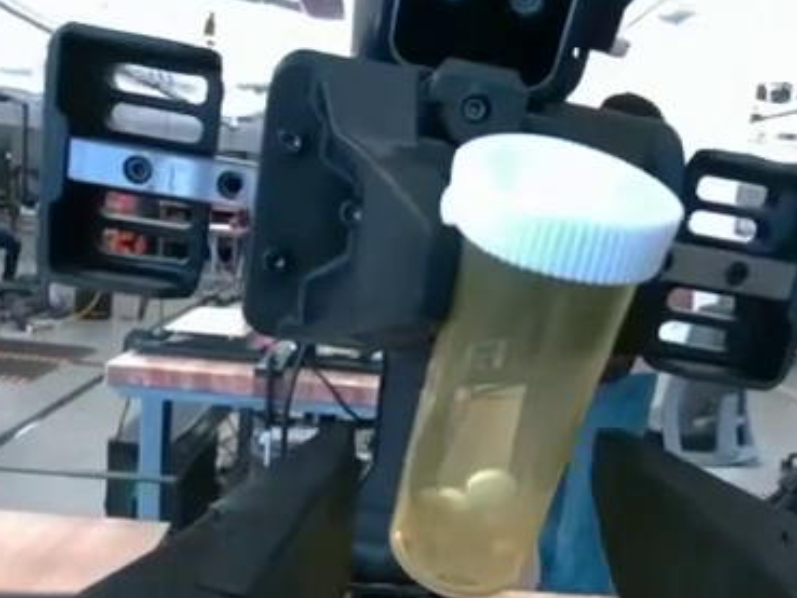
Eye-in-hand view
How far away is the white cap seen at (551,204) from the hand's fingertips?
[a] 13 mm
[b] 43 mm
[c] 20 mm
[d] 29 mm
b
